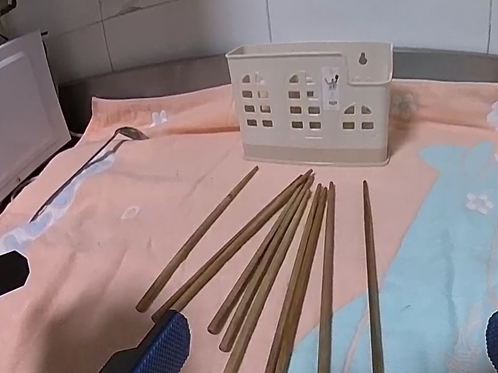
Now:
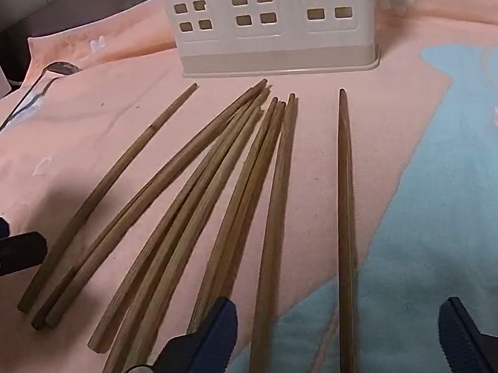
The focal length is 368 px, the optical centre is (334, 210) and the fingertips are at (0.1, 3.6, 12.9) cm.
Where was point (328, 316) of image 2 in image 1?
[361, 312]
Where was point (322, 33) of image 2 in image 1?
[351, 139]
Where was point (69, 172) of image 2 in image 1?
[161, 220]
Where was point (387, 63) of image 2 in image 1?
[394, 161]
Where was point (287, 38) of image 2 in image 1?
[327, 140]
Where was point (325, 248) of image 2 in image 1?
[359, 276]
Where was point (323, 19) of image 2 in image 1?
[353, 129]
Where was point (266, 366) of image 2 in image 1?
[329, 336]
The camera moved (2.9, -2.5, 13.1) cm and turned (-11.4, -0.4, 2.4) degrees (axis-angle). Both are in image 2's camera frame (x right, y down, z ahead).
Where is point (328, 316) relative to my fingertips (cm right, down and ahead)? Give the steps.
Match in image 1: (361, 312)
Lens distortion: small
Without the rotation = (361, 312) rotated by (11.4, 0.4, -2.4) degrees = (365, 235)
Disparity in y = 235 - 316 = -81 px
Pixels from centre = 235 - 210 = 25 px
Depth = (focal length * move down - pixels from centre * move ahead) / disparity = (368 * (-2.5) - 25 * 13.1) / (-81) = (-920 - 327.5) / (-81) = -1247.5 / (-81) = 15.4 cm
Right of the camera: about -0.3 cm
Down from the camera: about 4.6 cm
From the fingertips = (right, down, depth) - fingertips = (-0.3, 4.6, 15.4) - (0.1, 3.6, 12.9) = (-0.4, 1.0, 2.5) cm
Is that point where the fingertips would close? no
